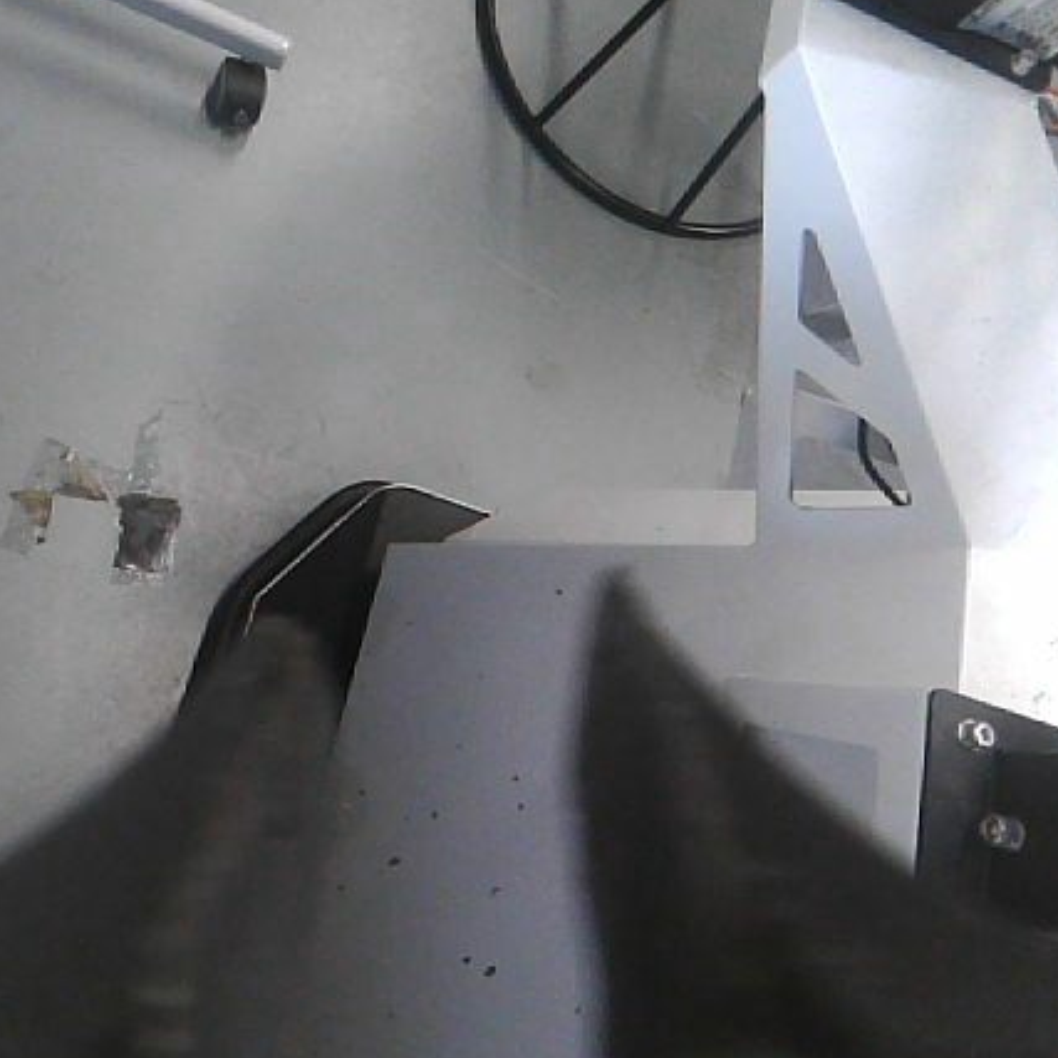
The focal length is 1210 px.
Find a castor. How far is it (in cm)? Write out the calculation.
Position in the image: (239, 92)
Opposite edges: (223, 133), (246, 62)
Apparent span = √((246 − 223)² + (133 − 62)²) = 75 px
True span ≈ 6.8 cm
Distance from the camera = focal length × true span ÷ apparent span = 1210 × 6.8 ÷ 75 = 109.7 cm
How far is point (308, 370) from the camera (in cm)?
113.8
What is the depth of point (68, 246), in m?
1.075
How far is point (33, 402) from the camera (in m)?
1.029
